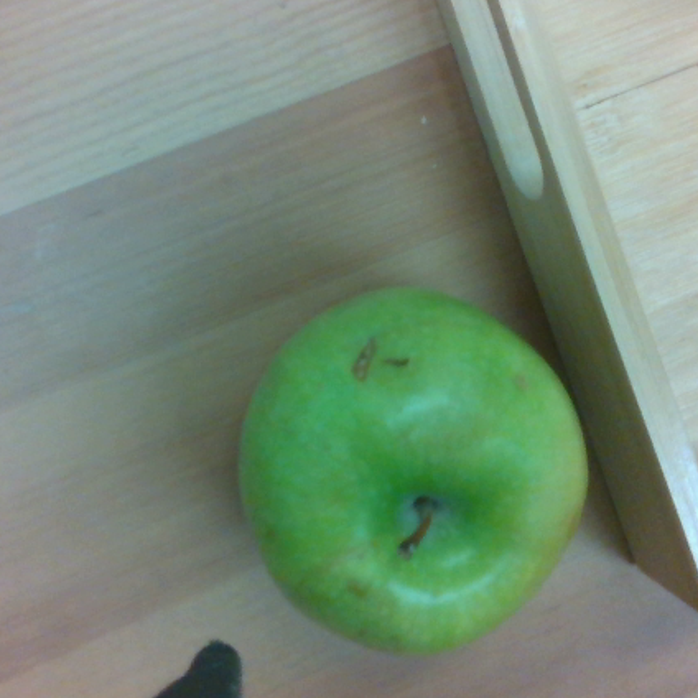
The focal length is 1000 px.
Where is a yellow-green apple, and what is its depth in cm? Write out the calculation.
Position in the image: (414, 468)
Endpoints: (319, 620), (498, 323)
Apparent size = √((498 - 319)² + (620 - 323)²) = 347 px
True size ≈ 6.6 cm
Depth = focal length × true size / apparent size = 1000 × 6.6 / 347 = 19.0 cm
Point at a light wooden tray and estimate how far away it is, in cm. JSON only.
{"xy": [624, 167], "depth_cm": 24.6}
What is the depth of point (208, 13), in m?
0.238
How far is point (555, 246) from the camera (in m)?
0.223
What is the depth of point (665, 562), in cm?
23.1
